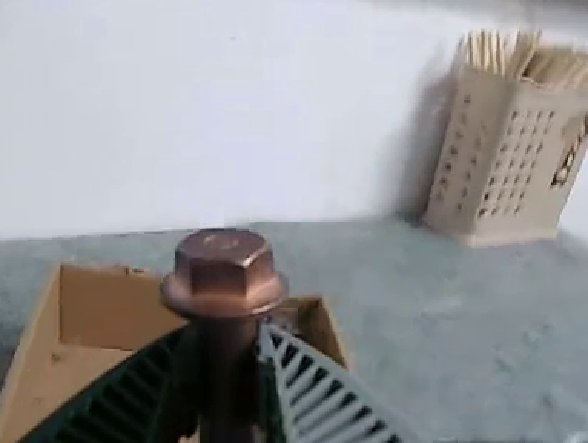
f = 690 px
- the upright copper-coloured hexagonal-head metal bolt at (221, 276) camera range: 10.6 cm
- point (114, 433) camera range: 9.5 cm
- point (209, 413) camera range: 11.6 cm
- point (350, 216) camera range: 66.4 cm
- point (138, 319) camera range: 37.8 cm
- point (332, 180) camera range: 62.9 cm
